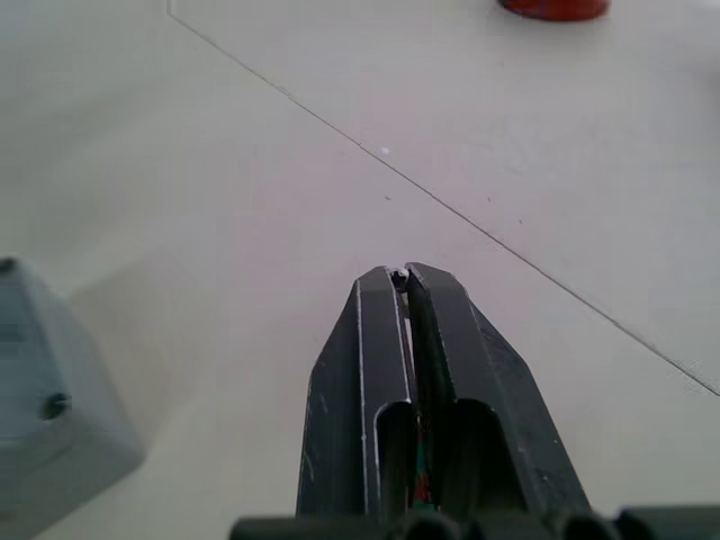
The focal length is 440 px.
The estimated depth of the spot at pixel x=192, y=35 from the camera is 40 centimetres.
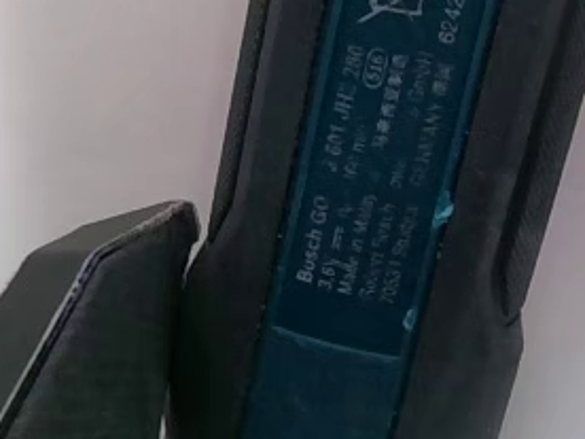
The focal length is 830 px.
The estimated depth of the spot at pixel x=333, y=189 from the camera is 8 centimetres.
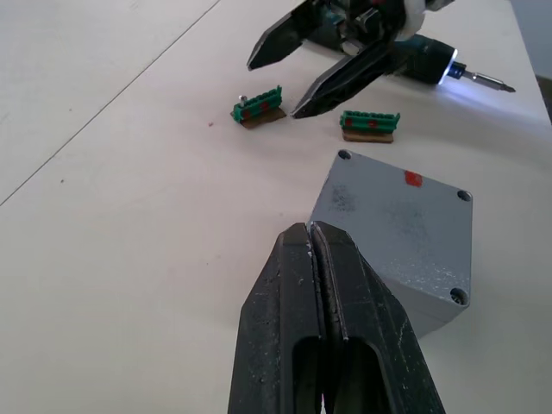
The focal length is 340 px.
The estimated depth of the lid at pixel x=392, y=208 from the camera is 16 centimetres.
